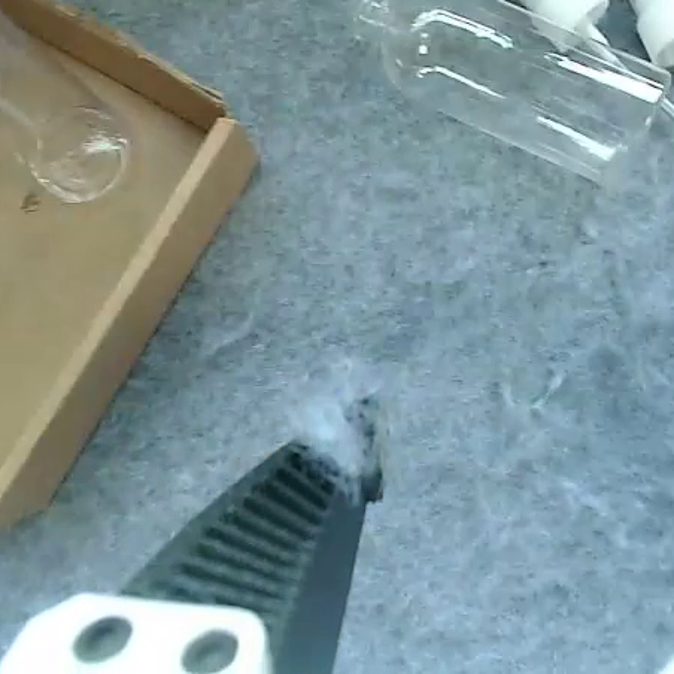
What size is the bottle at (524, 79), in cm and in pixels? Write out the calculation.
True size ≈ 12.1 cm
Edges: (355, 5), (644, 132)
Size in the image = sqrt((644 - 355)^2 + (132 - 5)^2) = 316 px
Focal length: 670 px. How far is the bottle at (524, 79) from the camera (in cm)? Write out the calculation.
Distance = focal length * true size / size in the image = 670 * 12.1 / 316 = 25.7 cm
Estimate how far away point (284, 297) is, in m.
0.251
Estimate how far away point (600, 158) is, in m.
0.251
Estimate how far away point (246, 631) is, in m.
0.074
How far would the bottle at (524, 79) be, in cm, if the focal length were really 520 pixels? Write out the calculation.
Distance = focal length * true size / size in the image = 520 * 12.1 / 316 = 19.9 cm
